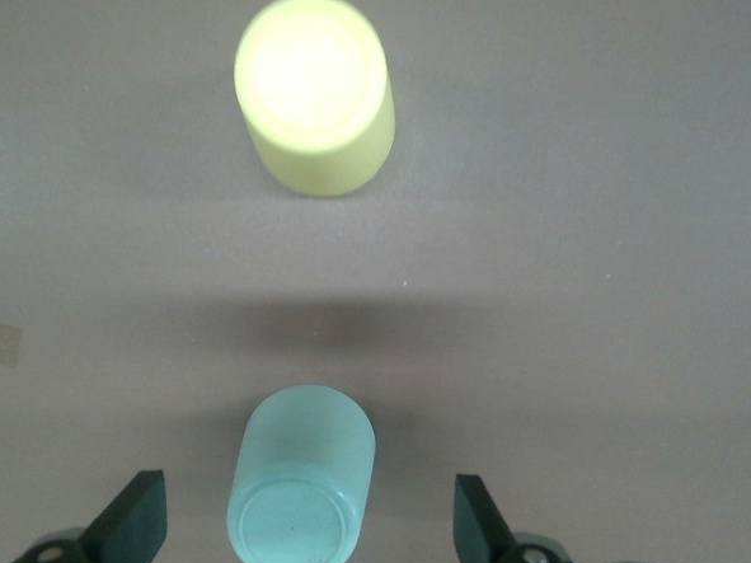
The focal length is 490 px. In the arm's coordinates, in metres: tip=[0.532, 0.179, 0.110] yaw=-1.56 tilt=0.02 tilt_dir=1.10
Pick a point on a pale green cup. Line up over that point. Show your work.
Pale green cup: at (303, 498)
Spot straight below the gripper: (328, 401)
Offset right in the image: about -0.008 m
Offset up in the image: about -0.023 m
Image right, in the arm's axes = (cos(yaw), sin(yaw)) = (cos(-1.56), sin(-1.56)) = (0.011, -1.000)
Image up, in the arm's axes = (-sin(yaw), cos(yaw)) = (1.000, 0.011)
Move = offset right * image right + offset up * image up = -0.008 * (0.011, -1.000) + (-0.023) * (1.000, 0.011) = (-0.023, 0.008) m
New position = tip + move = (0.532, 0.179) + (-0.023, 0.008) = (0.509, 0.187) m
Distance to move = sqrt((-0.023)^2 + 0.008^2) = 0.024 m
Lined up already (within 0.02 m)? 0.024 >= 0.02, so no
